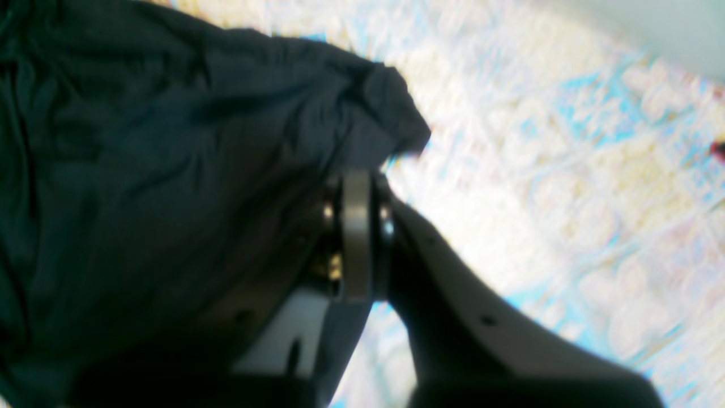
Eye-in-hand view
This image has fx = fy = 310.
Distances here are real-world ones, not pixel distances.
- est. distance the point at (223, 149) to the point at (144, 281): 9.9 cm
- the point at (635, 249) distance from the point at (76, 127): 42.6 cm
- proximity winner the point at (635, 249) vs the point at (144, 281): The point at (144, 281)
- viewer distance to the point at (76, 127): 20.7 cm
